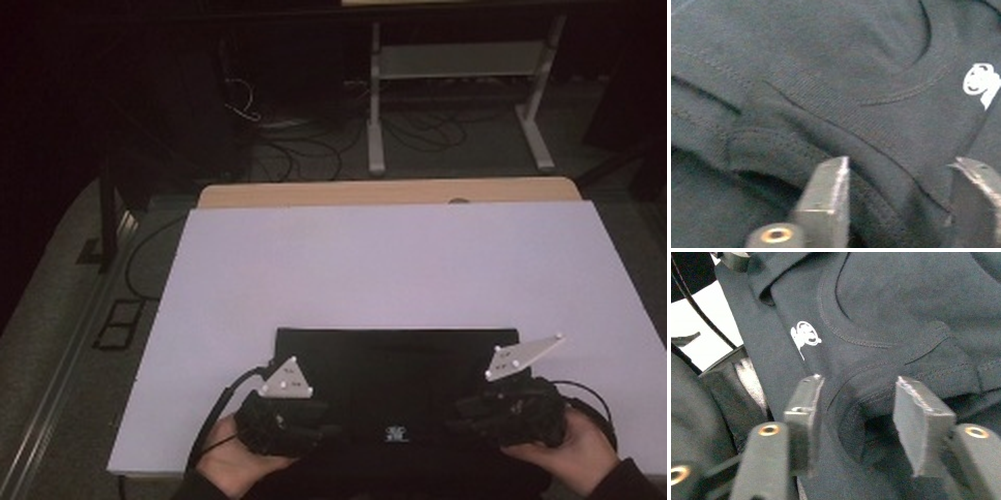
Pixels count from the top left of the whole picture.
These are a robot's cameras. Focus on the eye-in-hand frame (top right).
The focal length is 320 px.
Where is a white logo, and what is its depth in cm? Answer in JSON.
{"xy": [982, 81], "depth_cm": 16.2}
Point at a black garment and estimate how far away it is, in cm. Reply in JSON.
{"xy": [783, 75], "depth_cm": 12.7}
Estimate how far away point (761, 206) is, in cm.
12.8
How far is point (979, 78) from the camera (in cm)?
16.3
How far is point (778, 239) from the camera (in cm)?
6.5
